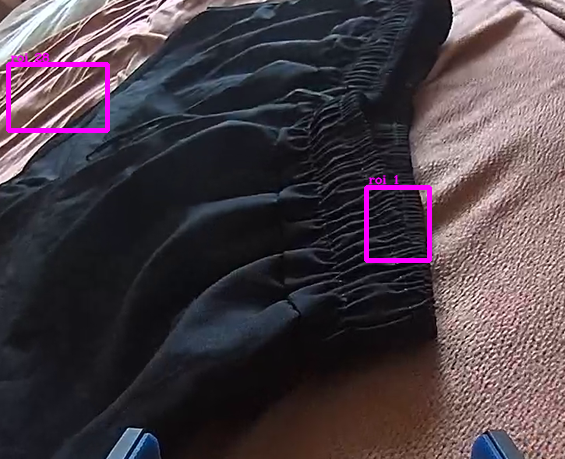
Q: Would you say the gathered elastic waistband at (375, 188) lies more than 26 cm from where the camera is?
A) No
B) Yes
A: A
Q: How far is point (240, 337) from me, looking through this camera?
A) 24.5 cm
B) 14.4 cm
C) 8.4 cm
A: B
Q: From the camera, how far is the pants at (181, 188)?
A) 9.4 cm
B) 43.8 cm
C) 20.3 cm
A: C
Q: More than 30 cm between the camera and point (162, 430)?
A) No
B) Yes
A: A
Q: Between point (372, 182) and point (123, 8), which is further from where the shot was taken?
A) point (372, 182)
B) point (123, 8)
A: B
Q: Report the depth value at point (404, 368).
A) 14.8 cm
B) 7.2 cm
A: A
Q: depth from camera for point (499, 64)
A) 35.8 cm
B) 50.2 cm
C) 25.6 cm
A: C
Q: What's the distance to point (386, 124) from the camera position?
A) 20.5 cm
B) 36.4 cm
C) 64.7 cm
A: A
